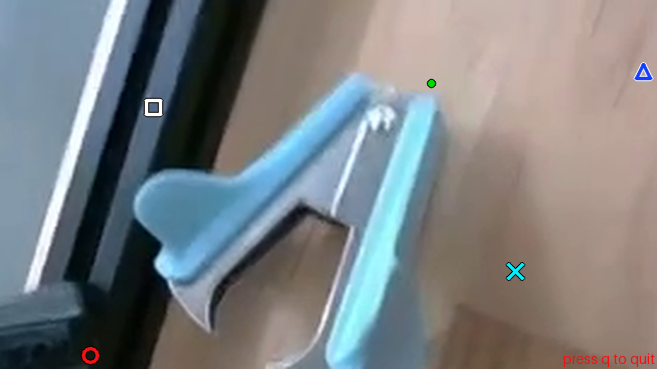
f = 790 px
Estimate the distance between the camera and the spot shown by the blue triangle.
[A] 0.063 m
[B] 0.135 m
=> B
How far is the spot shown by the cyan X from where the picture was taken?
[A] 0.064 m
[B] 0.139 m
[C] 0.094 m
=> B
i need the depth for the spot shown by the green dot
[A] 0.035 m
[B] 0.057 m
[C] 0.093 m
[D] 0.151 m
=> D
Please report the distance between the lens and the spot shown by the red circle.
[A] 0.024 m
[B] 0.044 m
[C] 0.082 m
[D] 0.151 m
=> D
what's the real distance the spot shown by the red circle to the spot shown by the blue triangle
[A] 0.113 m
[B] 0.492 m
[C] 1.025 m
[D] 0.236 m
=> A
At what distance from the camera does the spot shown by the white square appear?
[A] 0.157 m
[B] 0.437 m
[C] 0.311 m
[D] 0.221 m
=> A
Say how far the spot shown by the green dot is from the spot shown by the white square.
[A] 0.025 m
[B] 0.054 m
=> B
